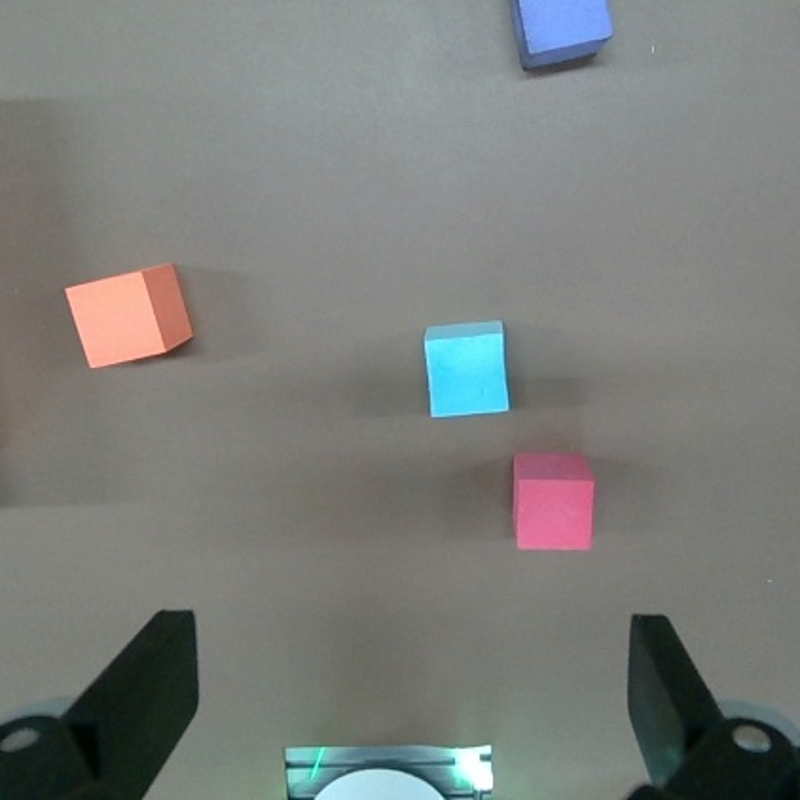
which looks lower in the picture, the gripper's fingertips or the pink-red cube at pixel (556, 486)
In the picture, the gripper's fingertips appear lower than the pink-red cube at pixel (556, 486).
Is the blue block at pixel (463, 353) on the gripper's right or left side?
In this image, the blue block at pixel (463, 353) sits on the gripper's right.
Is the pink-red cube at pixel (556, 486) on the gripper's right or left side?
In this image, the pink-red cube at pixel (556, 486) sits on the gripper's right.
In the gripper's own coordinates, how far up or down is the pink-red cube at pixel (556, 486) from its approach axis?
The gripper's vertical error to the pink-red cube at pixel (556, 486), expressed in its own frame, is 7.4 cm down.
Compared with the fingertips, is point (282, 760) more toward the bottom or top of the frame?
Point (282, 760) is closer to the bottom edge than the fingertips.
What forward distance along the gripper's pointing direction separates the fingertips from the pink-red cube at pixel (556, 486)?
The forward offset of the pink-red cube at pixel (556, 486) from the gripper's fingertips along the gripper's axis is 39.4 cm.
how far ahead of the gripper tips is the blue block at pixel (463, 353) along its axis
The along-axis distance from the fingertips to the blue block at pixel (463, 353) works out to 38.2 cm.
